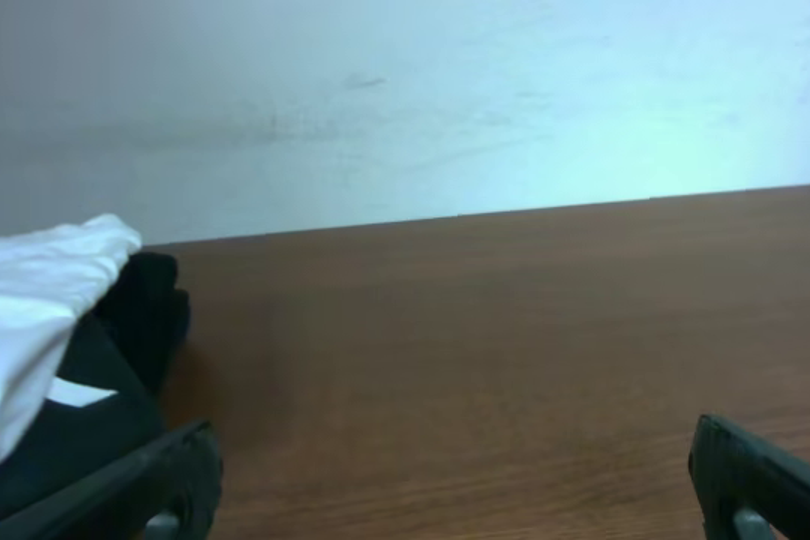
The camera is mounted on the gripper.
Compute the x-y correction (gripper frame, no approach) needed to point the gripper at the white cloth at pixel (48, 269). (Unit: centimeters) Go 25.4 centimeters to the left and 5.8 centimeters down.
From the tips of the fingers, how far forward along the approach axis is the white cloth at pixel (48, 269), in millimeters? Looks like 197 millimeters.
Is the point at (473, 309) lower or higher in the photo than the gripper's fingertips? In the photo, the point at (473, 309) appears higher than the gripper's fingertips.
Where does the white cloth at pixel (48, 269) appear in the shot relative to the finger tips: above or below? In the shot, the white cloth at pixel (48, 269) is above the finger tips.
